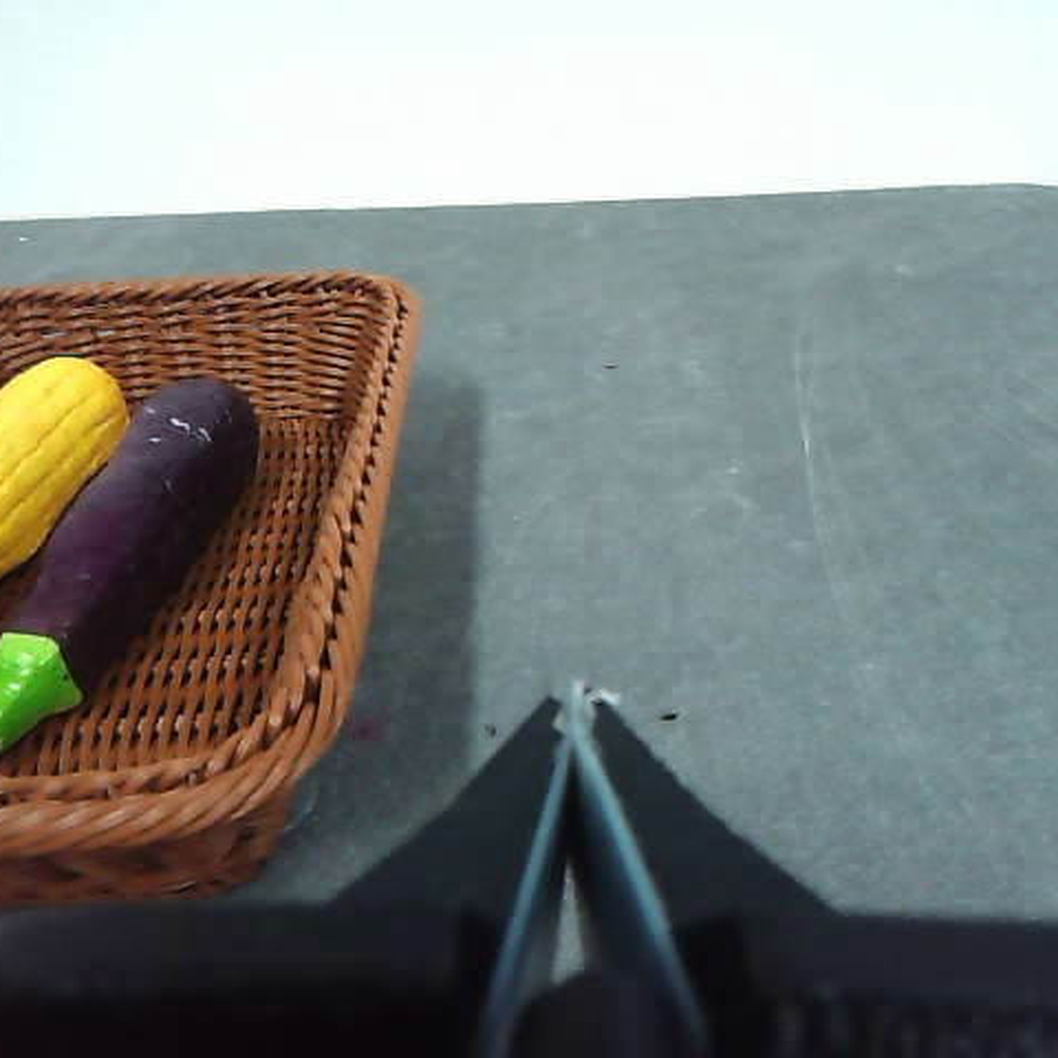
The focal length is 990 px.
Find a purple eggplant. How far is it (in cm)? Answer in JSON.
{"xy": [139, 541], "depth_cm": 29.9}
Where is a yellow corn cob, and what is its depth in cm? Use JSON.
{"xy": [14, 457], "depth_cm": 32.4}
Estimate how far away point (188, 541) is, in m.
0.322
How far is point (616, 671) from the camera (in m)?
0.312
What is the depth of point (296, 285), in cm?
40.7
